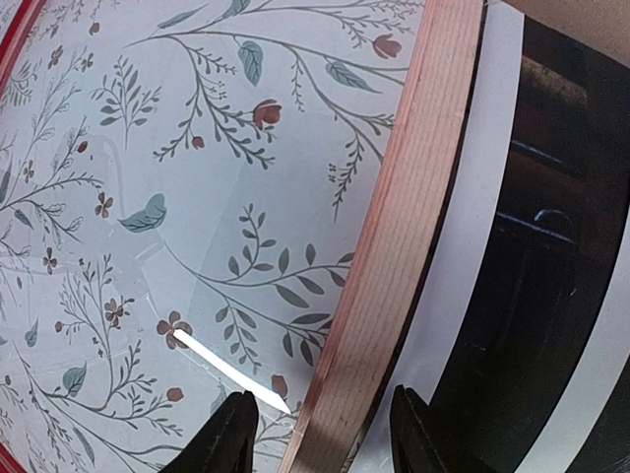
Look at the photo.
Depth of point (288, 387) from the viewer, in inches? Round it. Estimated at 5 in.
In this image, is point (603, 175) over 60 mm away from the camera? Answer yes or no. yes
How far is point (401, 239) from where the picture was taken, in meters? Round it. I'd say 0.09 m.
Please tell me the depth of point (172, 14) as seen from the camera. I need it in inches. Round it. 5 in or so.
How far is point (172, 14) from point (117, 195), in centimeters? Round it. The distance is about 10 cm.
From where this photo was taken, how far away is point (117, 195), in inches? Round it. About 5 in.
